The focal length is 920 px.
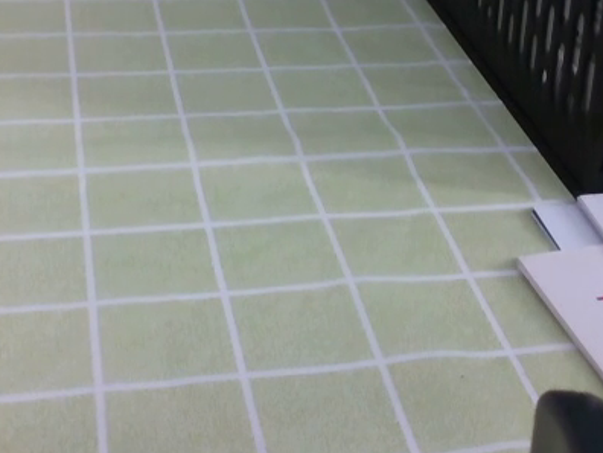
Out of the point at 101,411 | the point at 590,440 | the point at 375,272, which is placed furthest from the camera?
the point at 375,272

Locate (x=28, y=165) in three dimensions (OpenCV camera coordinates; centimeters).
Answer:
(-11.8, -2.6, 39.6)

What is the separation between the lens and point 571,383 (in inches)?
13.01

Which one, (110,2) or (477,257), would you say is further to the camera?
(110,2)

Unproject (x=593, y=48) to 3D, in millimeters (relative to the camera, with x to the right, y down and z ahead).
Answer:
(123, -76, 402)

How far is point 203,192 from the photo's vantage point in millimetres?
393

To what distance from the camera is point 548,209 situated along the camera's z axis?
1.335 feet

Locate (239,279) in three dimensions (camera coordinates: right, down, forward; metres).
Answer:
(-0.024, 0.020, 0.353)

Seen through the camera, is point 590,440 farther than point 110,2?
No

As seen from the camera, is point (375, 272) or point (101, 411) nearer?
point (101, 411)

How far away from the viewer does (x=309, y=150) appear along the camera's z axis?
427mm

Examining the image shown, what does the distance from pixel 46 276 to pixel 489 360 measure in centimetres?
16.5

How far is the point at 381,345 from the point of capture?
334 millimetres

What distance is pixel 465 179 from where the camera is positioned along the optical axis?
0.421m

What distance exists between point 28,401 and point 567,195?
250mm

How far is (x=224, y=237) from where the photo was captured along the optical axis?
0.373m

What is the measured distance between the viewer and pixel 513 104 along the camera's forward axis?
470 millimetres

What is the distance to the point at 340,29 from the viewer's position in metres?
0.525

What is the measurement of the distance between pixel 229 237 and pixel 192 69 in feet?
0.447

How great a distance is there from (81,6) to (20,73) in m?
0.079

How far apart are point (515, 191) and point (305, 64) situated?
0.447ft

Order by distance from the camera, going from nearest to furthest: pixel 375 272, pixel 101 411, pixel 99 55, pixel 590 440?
1. pixel 590 440
2. pixel 101 411
3. pixel 375 272
4. pixel 99 55

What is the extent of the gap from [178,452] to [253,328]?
0.198 ft
